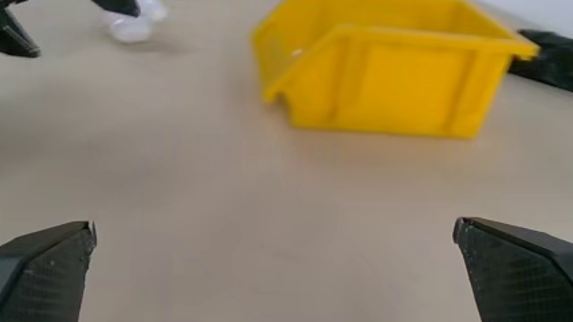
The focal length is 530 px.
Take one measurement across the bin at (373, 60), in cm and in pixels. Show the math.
True size ~ 18.3 cm
Opposite edges: (254, 49), (504, 72)
Size in pixels = sqrt((504 - 254)**2 + (72 - 49)**2) = 251 px
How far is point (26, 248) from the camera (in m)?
0.078
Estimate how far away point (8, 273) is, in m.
0.070
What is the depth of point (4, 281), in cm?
6.9
